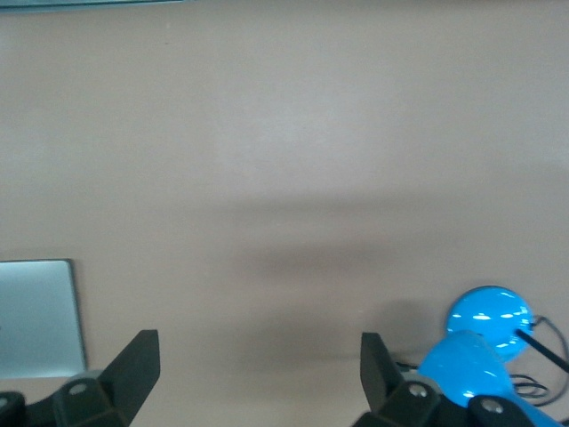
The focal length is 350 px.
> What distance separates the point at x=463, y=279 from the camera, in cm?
56.6
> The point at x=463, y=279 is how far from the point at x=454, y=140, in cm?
22.7
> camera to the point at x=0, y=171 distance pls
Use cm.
56.1
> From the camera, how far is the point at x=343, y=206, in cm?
55.3
